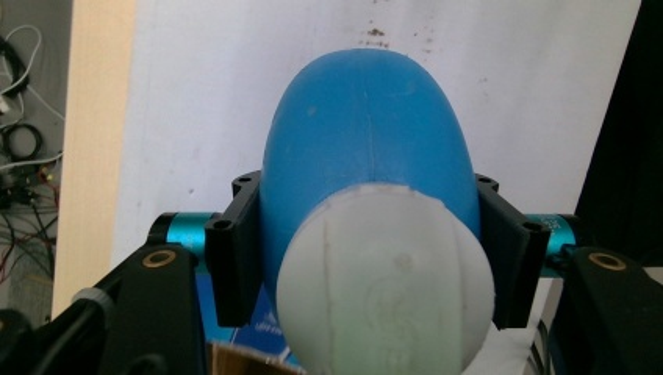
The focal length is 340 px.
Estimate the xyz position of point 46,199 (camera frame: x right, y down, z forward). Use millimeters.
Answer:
(-979, 40, 1153)

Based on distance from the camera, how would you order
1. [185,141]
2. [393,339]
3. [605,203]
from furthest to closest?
1. [605,203]
2. [185,141]
3. [393,339]

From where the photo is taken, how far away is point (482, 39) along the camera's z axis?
339mm

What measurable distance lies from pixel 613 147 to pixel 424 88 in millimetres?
466

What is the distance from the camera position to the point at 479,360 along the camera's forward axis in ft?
1.26

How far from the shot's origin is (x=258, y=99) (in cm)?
37.2

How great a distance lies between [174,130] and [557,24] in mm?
417

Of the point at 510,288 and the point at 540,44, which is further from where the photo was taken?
the point at 540,44

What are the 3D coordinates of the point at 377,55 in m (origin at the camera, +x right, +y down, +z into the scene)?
(0.014, -0.040, 0.102)

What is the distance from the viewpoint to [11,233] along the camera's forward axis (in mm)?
1185

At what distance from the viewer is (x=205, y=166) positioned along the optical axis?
390 mm

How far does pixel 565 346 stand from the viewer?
0.07m

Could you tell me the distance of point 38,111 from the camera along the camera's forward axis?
3.775 feet

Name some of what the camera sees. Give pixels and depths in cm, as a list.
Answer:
- white cap (387, 282): 5.8 cm

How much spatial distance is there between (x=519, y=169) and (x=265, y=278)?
13.32 inches

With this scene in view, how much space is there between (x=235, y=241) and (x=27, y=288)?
1.59 meters

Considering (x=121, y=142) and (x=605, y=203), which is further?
(x=605, y=203)

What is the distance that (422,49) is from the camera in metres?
0.35
